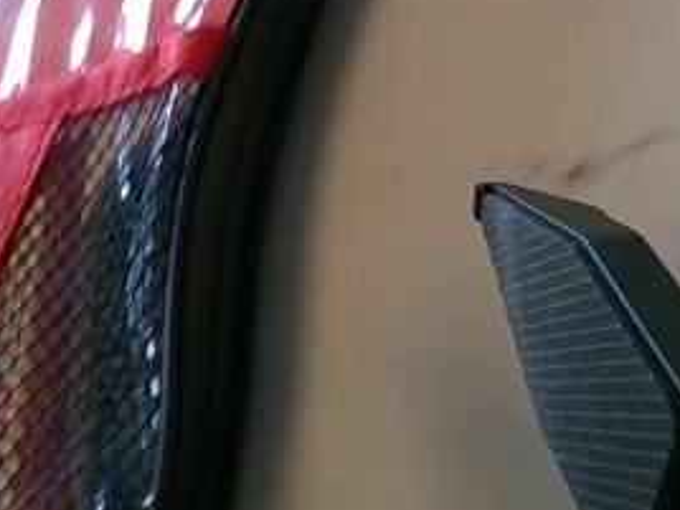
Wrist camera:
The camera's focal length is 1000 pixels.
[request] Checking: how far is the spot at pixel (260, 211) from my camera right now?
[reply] 212 millimetres
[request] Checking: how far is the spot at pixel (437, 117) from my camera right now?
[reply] 200 millimetres
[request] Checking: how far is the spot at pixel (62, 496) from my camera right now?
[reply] 192 millimetres
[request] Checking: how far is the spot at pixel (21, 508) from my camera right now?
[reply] 195 millimetres
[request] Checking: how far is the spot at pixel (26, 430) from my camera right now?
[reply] 200 millimetres
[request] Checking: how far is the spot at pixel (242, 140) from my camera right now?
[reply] 203 millimetres
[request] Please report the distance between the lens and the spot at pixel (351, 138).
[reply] 208 millimetres
